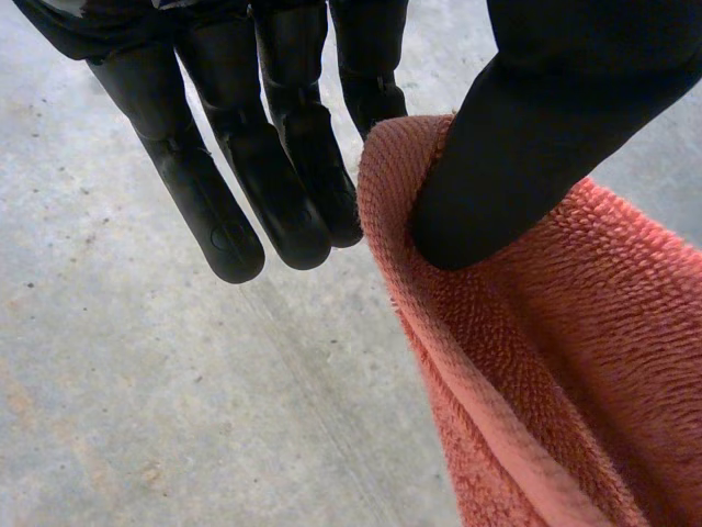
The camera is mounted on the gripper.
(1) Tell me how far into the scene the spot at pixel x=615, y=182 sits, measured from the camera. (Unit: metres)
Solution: It's roughly 1.01 metres from the lens.
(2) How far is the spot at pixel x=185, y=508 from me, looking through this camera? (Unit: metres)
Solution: About 0.60 metres from the camera.
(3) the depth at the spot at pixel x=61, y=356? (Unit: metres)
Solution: I'd estimate 0.62 metres.
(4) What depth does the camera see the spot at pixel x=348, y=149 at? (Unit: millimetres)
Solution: The spot at pixel x=348, y=149 sits about 863 millimetres away.
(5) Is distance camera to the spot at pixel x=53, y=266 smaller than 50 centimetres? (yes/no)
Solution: no
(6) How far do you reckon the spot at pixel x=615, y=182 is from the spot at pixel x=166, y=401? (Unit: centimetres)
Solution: About 105 centimetres.
